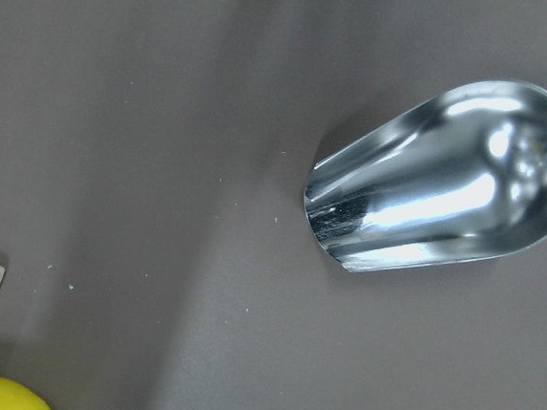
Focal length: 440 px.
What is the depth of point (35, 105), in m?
0.28
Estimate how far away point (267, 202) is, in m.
0.28
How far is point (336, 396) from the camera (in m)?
0.30
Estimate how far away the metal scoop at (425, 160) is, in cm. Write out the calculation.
Real span ~ 9.7 cm
Edges: (420, 104), (437, 264)
Span in pixels = sqrt((437 - 420)**2 + (264 - 104)**2) = 161 px
Depth = focal length * real span / span in pixels = 440 * 9.7 / 161 = 26.5 cm
